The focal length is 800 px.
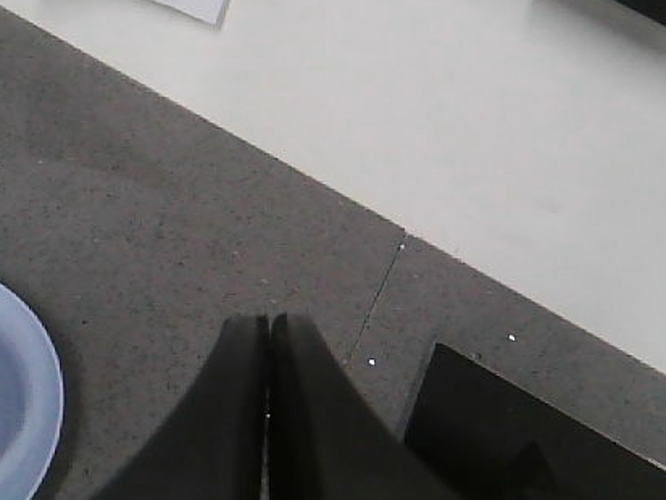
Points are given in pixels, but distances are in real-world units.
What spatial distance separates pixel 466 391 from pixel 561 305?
15.7 centimetres

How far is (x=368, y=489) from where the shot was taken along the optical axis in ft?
0.251

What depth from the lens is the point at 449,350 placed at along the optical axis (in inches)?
26.82

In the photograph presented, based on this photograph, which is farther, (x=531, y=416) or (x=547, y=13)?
(x=531, y=416)

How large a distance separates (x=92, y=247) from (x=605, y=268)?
434mm

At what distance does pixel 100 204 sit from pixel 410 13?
0.297 metres

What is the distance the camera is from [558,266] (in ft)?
2.416

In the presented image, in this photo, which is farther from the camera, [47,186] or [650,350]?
[650,350]

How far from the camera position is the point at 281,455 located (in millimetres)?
100

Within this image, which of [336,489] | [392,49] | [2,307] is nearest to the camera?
[336,489]

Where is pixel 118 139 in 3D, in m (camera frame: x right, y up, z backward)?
(-0.195, 0.100, -0.715)

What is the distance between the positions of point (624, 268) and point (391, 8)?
0.300 m

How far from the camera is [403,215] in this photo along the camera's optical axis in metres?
0.757

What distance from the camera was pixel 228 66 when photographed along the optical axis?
70.9 centimetres

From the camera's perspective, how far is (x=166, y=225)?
0.670m

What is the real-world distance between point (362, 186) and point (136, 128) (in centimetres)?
21.8

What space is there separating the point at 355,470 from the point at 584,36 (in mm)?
570

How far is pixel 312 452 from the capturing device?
0.083m

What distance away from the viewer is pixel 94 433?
1.742ft

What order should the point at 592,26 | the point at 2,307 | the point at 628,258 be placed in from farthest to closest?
1. the point at 628,258
2. the point at 592,26
3. the point at 2,307

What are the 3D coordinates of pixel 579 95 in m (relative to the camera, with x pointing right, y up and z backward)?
(0.188, 0.118, -0.622)

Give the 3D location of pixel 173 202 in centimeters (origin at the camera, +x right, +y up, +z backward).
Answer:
(-13.8, 4.1, -68.8)

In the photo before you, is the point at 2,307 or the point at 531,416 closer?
the point at 2,307
